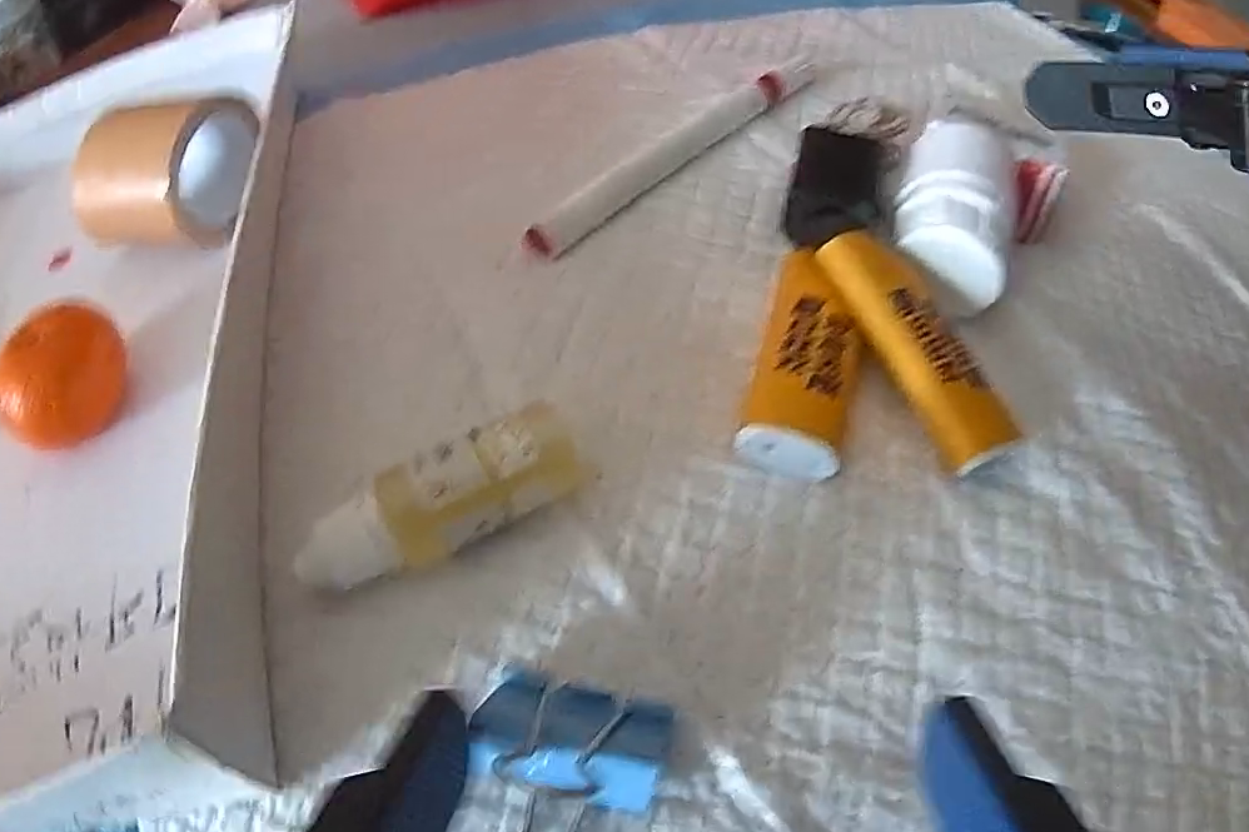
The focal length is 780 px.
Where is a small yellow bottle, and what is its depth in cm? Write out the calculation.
Position in the image: (454, 497)
Edge pixels: (411, 456), (460, 551)
Size in pixels = √((460 - 411)² + (551 - 456)²) = 107 px
Actual size ≈ 2.1 cm
Depth = focal length · actual size / size in pixels = 780 · 2.1 / 107 = 15.3 cm
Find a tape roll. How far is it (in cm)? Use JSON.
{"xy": [168, 173], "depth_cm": 16.2}
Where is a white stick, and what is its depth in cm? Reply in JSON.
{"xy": [668, 158], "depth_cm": 23.0}
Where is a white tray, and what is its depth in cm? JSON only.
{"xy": [244, 402], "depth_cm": 15.2}
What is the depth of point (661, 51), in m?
0.291
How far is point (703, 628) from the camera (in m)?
0.151
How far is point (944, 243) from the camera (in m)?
0.187
